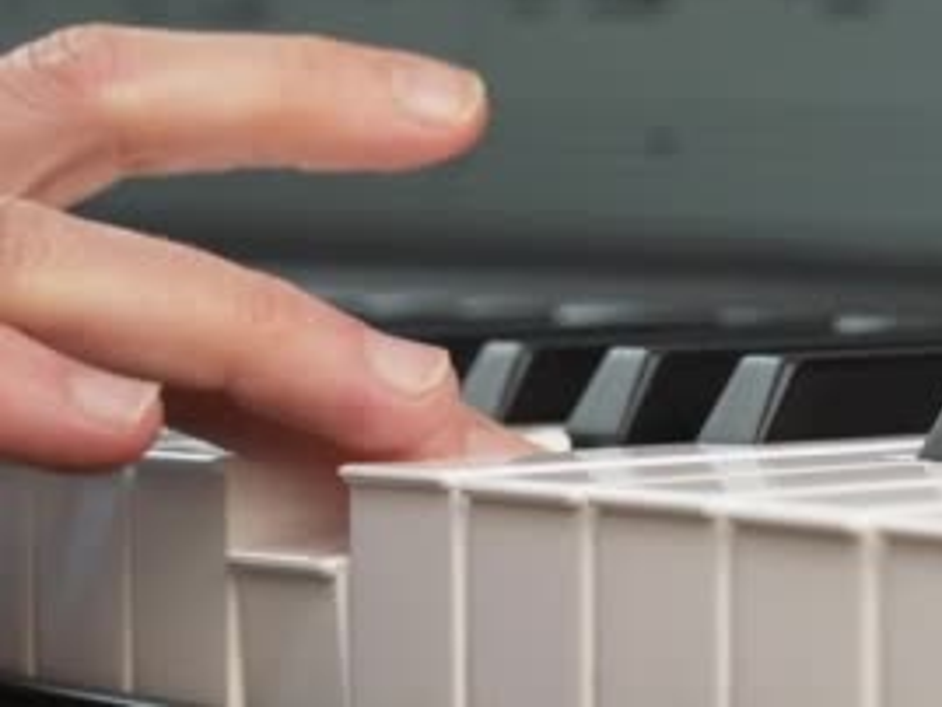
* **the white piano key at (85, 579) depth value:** 57 centimeters.
